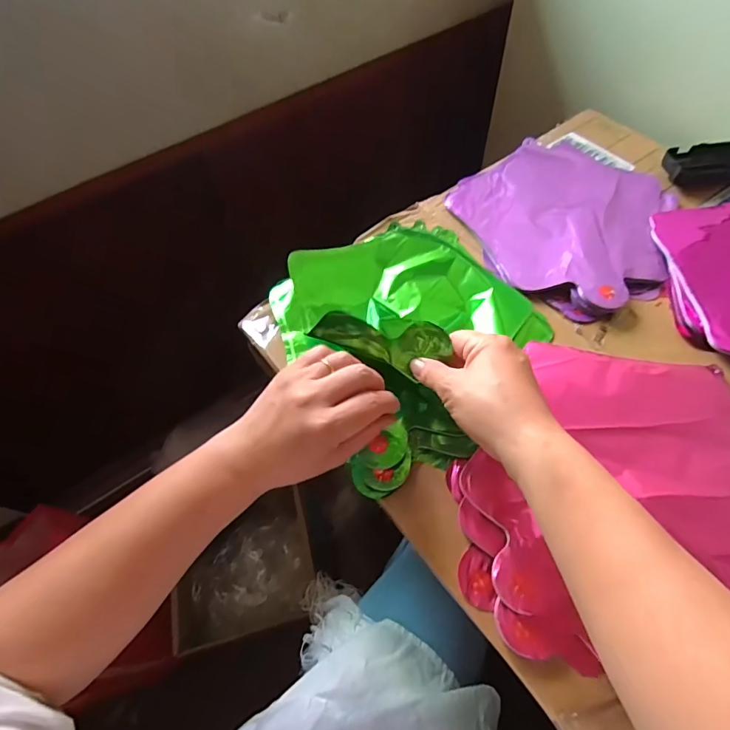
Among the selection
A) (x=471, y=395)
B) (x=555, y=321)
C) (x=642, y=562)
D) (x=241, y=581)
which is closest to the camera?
(x=642, y=562)

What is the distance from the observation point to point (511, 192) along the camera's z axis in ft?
1.687

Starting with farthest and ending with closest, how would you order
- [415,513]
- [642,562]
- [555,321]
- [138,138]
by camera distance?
[138,138]
[555,321]
[415,513]
[642,562]

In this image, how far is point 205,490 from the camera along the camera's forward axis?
291 mm

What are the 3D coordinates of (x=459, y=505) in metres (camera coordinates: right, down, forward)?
(0.075, 0.111, 0.338)

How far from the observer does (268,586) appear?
32.96 inches

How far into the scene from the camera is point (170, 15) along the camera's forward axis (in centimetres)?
104.8

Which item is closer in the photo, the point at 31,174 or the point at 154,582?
the point at 154,582

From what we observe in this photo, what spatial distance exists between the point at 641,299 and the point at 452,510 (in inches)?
11.61

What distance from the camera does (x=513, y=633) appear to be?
11.41 inches

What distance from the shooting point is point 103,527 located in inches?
11.27

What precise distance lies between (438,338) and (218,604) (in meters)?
0.717

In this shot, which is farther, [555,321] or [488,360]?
[555,321]

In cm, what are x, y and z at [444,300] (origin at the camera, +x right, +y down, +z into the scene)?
(7.9, -6.4, 42.7)

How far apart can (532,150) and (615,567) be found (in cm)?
51.6

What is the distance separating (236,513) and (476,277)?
0.311 meters

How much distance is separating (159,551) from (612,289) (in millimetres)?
446

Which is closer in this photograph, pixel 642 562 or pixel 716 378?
pixel 642 562

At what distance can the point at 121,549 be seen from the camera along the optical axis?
276 millimetres

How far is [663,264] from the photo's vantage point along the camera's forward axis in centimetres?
44.7

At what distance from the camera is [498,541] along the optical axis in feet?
1.056

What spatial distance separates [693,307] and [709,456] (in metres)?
0.153

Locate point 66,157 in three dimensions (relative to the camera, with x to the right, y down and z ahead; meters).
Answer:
(-0.699, -0.488, 1.005)
